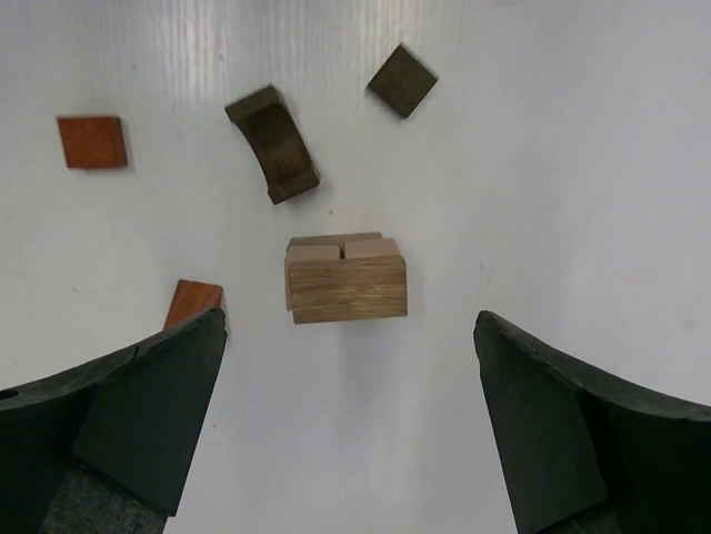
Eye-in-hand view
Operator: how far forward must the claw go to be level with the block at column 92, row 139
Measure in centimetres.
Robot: About 13.4 cm.
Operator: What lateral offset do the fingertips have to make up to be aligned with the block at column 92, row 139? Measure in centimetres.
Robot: 15.4 cm left.
